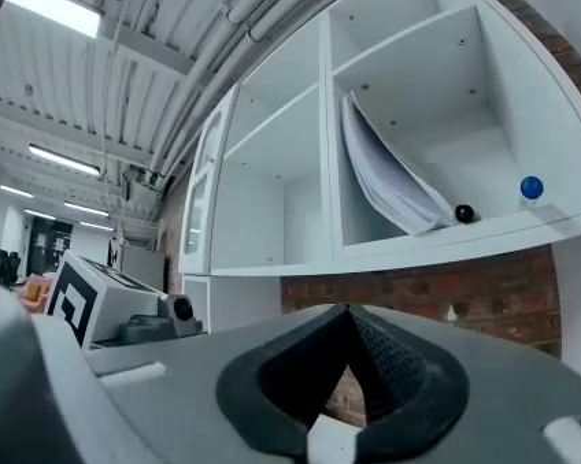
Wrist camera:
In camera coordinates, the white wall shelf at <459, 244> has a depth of 6 in.
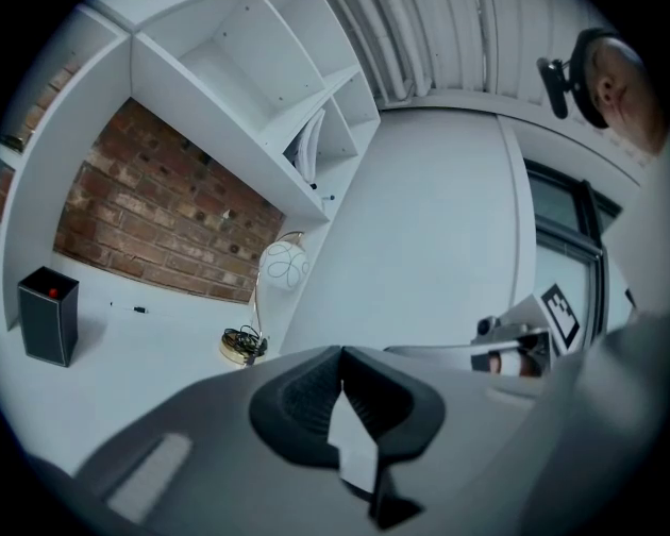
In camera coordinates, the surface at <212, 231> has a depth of 19 in.
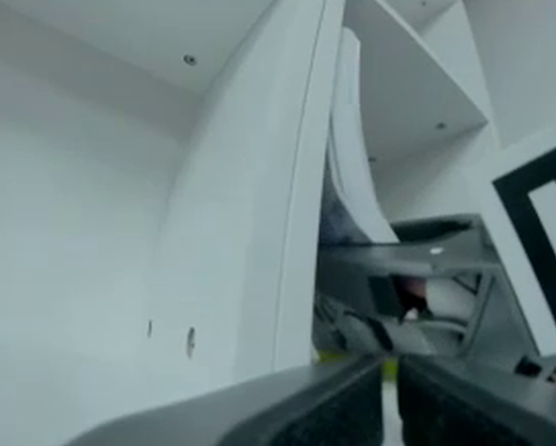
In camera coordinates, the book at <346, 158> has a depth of 7 in.
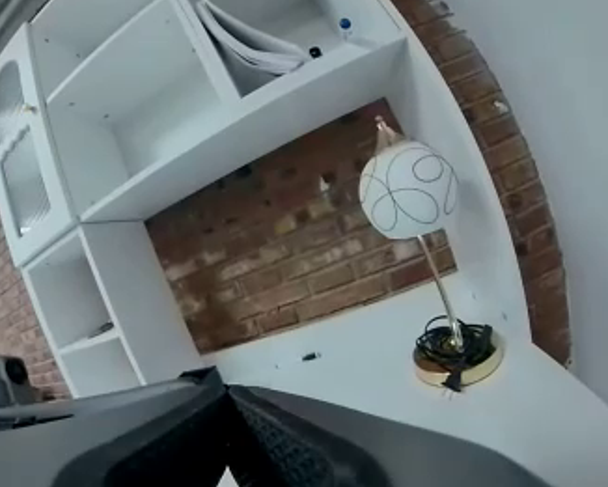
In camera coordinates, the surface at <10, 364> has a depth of 4 in.
